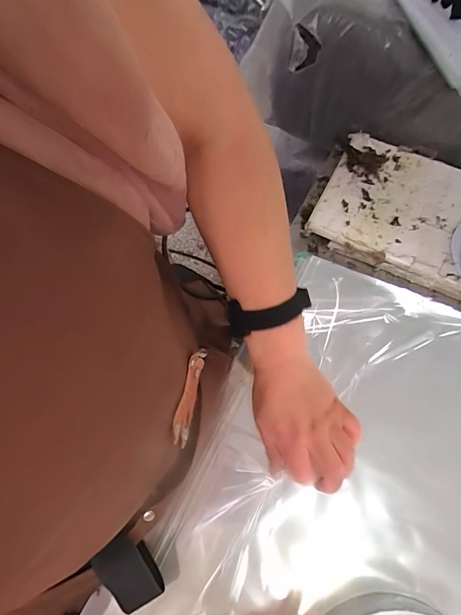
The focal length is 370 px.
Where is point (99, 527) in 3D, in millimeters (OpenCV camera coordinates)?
(-76, 134, 220)

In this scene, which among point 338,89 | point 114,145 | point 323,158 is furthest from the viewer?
point 323,158

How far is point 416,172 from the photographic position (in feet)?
1.570

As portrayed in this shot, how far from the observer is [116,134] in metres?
0.158

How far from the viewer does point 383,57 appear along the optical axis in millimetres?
467

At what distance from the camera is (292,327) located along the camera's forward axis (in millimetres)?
327

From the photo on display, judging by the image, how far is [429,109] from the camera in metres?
0.456

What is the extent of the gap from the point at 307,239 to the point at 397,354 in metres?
0.188

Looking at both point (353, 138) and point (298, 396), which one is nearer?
point (298, 396)

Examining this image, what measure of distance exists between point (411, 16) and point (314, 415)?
50.7 centimetres

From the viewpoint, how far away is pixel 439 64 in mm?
427

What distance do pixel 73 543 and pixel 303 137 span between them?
24.36 inches

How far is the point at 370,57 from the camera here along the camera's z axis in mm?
481

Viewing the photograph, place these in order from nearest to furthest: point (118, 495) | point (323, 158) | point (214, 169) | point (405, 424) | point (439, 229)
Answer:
point (118, 495), point (214, 169), point (405, 424), point (439, 229), point (323, 158)

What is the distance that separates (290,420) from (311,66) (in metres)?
0.468

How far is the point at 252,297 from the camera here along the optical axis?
0.305 meters

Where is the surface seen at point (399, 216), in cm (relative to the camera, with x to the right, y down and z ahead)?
(21.4, -11.1, 44.8)

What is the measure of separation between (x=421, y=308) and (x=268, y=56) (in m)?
0.395

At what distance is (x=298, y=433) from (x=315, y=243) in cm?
25.3

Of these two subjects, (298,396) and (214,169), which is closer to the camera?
(214,169)

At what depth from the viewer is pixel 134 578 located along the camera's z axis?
283 mm

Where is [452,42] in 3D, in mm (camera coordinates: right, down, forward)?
(254, -295, 417)
